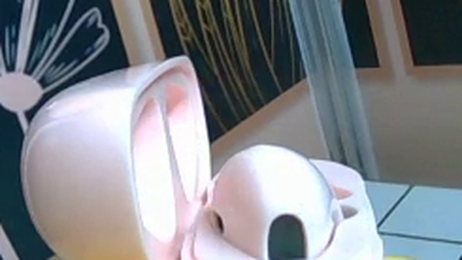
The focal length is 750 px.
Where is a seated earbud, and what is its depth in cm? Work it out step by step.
Position in the image: (272, 206)
Opposite edges: (249, 255), (299, 155)
Span in the image = sqrt((299 - 249)**2 + (255 - 155)**2) = 112 px
Real span ~ 1.1 cm
Distance = focal length * real span / span in the image = 750 * 1.1 / 112 = 7.4 cm
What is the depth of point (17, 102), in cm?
57.3
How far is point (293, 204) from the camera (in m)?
0.07
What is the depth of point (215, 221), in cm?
7.5
